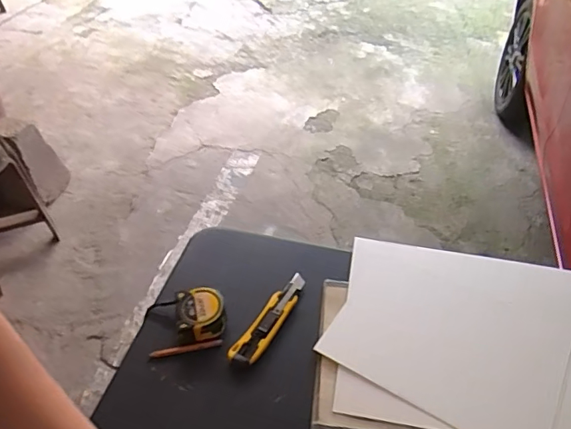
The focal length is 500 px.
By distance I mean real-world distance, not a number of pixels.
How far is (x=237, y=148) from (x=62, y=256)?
0.911m

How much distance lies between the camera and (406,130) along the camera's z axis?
7.955 ft

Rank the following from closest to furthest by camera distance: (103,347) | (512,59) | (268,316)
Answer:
(268,316), (103,347), (512,59)

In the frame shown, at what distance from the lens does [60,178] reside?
1.972 m

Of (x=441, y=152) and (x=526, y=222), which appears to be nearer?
(x=526, y=222)

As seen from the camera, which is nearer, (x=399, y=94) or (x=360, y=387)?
(x=360, y=387)

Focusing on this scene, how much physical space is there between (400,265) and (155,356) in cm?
38.0

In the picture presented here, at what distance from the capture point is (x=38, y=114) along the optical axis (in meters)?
2.608

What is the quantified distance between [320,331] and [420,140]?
187.6 cm

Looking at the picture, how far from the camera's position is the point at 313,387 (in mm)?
618

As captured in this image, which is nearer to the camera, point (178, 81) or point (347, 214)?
point (347, 214)

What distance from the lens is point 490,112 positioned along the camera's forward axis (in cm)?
263.3

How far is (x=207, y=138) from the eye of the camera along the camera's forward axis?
2.314 m

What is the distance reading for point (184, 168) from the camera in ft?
7.108

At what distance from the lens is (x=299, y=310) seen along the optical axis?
0.697 metres

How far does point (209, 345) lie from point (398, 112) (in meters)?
2.048

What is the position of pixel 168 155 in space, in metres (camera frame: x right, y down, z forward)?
(-0.531, -0.266, 2.248)

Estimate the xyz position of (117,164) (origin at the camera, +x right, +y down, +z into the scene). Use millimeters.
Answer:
(-732, -216, 2167)

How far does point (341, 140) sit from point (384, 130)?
8.58 inches

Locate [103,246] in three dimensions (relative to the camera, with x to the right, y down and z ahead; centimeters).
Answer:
(-65.4, 11.6, 178.7)

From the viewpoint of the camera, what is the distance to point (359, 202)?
196.5cm

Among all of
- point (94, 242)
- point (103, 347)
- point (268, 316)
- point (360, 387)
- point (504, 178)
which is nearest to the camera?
point (360, 387)

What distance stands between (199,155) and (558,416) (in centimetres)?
185.9
